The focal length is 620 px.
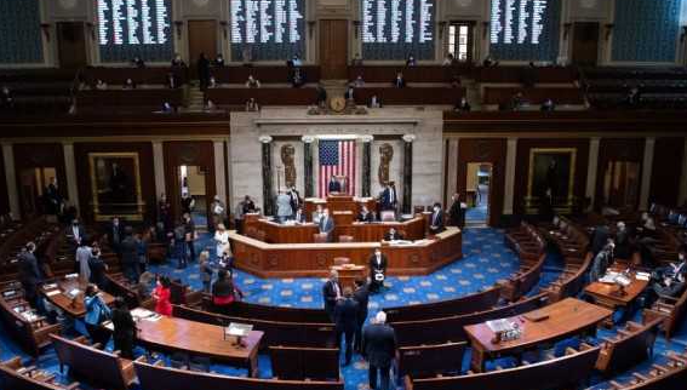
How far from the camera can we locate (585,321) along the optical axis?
346 inches

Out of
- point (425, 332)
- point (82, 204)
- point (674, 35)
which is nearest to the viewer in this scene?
point (425, 332)

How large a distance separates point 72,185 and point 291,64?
764 cm

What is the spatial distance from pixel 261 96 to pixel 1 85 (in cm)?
859

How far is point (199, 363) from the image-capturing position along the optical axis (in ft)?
28.7

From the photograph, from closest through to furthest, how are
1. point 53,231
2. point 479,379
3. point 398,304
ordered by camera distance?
point 479,379, point 398,304, point 53,231

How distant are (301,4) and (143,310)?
14298 millimetres

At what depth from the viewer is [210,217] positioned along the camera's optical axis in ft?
56.7

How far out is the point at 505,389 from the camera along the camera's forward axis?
716 centimetres

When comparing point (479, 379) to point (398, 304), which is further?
point (398, 304)

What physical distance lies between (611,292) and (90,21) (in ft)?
59.1

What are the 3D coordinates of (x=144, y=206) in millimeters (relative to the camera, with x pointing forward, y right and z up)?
(17925, -5790, -337)

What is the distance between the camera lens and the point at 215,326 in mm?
8578

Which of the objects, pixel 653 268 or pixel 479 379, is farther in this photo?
pixel 653 268

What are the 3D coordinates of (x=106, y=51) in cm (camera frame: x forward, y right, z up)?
(2071, -798, 482)

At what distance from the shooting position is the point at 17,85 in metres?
19.7

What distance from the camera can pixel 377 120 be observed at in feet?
56.8

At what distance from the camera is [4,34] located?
2083cm

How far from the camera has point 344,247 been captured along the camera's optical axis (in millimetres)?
13489

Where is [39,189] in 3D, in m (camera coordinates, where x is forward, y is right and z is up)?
(18.92, -9.35, 0.17)

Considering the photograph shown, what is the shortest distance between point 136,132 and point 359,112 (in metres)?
6.34

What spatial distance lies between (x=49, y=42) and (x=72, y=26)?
1033 mm

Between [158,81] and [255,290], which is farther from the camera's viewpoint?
[158,81]
